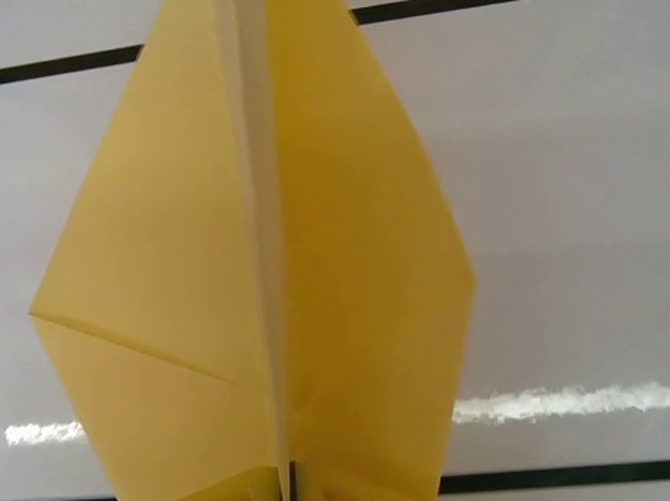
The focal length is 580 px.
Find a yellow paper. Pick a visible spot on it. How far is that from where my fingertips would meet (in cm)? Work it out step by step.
Where the fingertips would meet: pixel (288, 496), depth ≈ 9.3 cm
Yellow paper: pixel (255, 295), depth ≈ 12.1 cm
Forward = object depth - fingertip depth = 12.1 - 9.3 = 2.8 cm
Right of the fingertips ≈ -0.6 cm
Down from the fingertips ≈ -3.2 cm
Straight-line distance = √(forward² + right² + down²) = √(2.8² + (-0.6)² + (-3.2)²) = 4.3 cm
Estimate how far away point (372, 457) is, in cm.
11.6
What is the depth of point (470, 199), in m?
0.12
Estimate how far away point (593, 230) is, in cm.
11.5
